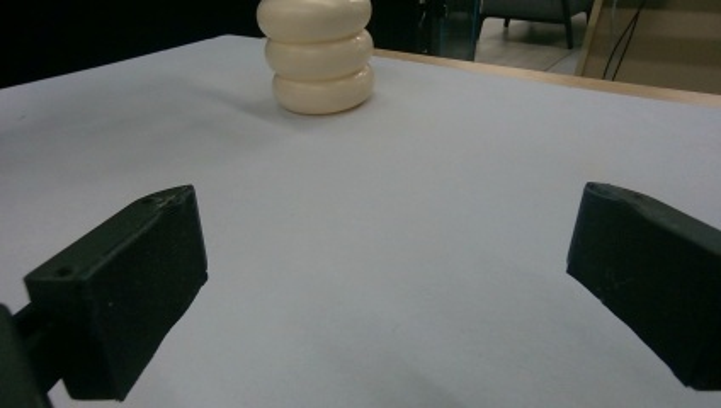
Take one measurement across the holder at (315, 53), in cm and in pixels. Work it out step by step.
Physical size ≈ 9.5 cm
Edges: (266, 57), (369, 57)
Size in the image = 369 - 266 = 103 px
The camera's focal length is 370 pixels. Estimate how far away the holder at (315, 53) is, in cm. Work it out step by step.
Depth = focal length · physical size / size in the image = 370 · 9.5 / 103 = 34.1 cm
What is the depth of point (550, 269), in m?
0.179
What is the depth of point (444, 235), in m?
0.205
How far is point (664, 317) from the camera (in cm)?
6.9
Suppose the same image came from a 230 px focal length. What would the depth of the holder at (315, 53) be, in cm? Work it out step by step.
Depth = focal length · physical size / size in the image = 230 · 9.5 / 103 = 21.2 cm
